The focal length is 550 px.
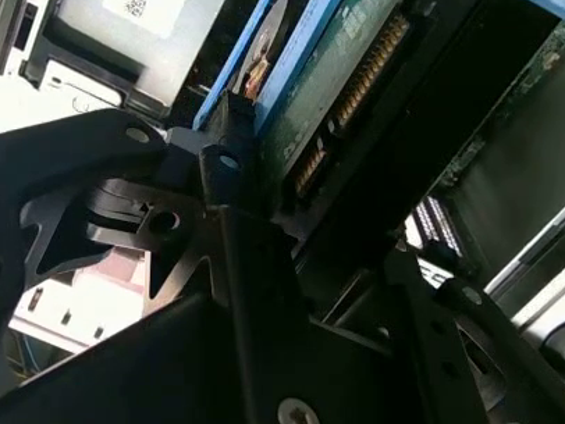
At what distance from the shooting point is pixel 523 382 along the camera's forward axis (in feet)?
0.34

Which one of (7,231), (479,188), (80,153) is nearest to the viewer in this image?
(7,231)

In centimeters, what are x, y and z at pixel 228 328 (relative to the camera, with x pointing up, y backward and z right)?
(-1.6, -7.6, -0.7)

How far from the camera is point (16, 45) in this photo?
281mm

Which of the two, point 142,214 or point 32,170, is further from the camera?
point 142,214

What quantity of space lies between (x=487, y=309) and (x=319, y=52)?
0.07 metres

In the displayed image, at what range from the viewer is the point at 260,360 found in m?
0.07

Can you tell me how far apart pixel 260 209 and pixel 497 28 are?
57mm

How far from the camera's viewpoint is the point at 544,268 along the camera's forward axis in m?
0.35

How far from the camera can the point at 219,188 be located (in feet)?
0.36

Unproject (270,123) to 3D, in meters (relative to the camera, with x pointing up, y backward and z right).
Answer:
(0.023, -0.143, -0.003)

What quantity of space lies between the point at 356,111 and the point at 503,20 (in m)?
0.03

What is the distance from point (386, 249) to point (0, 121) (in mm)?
472

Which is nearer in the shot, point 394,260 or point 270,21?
point 394,260

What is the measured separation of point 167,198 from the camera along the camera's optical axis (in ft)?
0.36

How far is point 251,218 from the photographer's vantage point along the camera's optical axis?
0.10 m

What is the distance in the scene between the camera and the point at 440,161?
0.11 meters

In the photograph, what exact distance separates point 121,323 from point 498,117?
0.45 m

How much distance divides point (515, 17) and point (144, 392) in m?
0.08

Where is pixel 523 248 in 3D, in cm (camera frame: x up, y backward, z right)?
(-2.2, -35.4, 15.0)

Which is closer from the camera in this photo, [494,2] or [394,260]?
[494,2]

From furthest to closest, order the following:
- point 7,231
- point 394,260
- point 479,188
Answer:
point 479,188 > point 394,260 > point 7,231

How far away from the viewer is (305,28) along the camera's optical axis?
143mm
